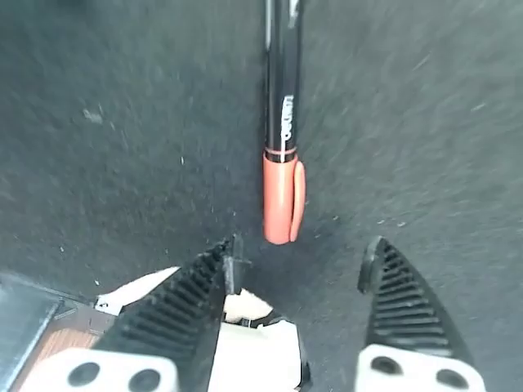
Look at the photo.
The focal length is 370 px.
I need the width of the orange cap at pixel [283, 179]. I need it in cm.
about 1.7cm
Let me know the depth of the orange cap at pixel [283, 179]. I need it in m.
about 0.142m
